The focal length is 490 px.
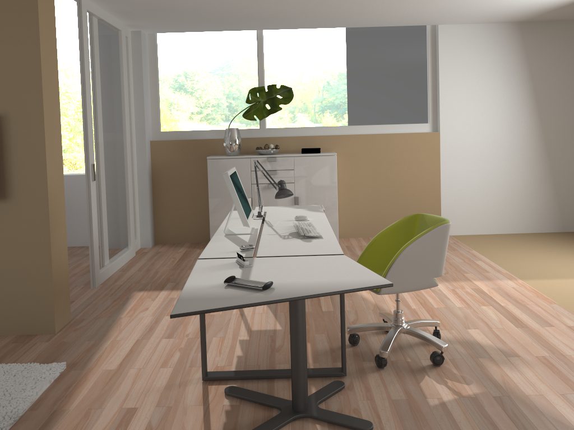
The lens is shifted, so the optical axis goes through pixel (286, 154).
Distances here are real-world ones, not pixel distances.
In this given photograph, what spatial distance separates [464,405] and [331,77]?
440cm

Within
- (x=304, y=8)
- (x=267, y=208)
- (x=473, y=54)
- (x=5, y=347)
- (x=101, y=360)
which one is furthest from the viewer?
(x=473, y=54)

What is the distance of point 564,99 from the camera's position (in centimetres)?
614

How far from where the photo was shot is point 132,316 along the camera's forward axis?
3763 millimetres

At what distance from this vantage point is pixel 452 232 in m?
6.22

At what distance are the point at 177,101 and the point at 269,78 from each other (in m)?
1.21

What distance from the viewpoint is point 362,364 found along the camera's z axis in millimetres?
2885

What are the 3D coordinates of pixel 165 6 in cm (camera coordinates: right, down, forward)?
(-119, -144, 484)

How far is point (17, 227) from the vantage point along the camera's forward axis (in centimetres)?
343

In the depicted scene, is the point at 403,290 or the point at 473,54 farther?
the point at 473,54

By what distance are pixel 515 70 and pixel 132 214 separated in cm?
493

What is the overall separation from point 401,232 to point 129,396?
1.86 m

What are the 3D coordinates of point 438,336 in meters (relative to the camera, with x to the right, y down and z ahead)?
(0.96, 1.15, 3.12)

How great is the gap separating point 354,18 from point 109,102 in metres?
2.82

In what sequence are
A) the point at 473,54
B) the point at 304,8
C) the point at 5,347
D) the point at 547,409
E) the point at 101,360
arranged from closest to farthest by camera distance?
the point at 547,409
the point at 101,360
the point at 5,347
the point at 304,8
the point at 473,54

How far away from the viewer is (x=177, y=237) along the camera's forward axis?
20.4 ft

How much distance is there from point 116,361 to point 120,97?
3117 mm

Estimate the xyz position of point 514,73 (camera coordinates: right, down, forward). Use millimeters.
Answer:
(2827, -1006, 6120)

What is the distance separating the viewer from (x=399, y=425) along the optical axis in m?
2.28

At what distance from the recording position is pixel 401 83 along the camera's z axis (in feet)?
20.5

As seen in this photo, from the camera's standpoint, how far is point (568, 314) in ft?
11.6

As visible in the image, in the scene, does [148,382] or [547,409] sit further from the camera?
[148,382]

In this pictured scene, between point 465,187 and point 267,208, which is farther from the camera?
point 465,187
